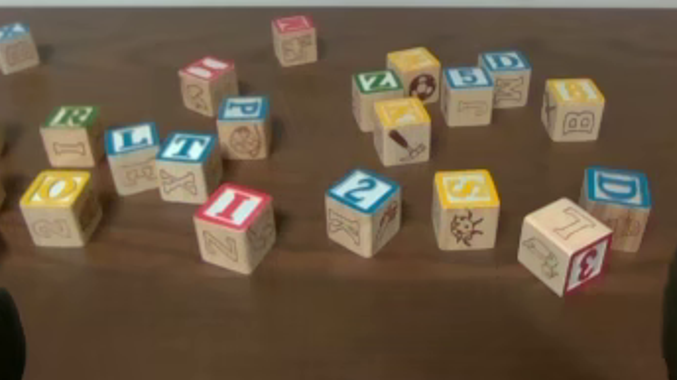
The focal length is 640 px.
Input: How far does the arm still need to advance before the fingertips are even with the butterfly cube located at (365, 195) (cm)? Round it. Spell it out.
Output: Twenty-one centimetres
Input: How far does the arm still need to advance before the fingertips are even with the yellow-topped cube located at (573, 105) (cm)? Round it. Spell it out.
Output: Thirty centimetres
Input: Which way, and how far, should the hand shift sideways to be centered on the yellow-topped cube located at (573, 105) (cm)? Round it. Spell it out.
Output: Fifteen centimetres to the right
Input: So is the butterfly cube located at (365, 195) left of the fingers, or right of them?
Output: Right
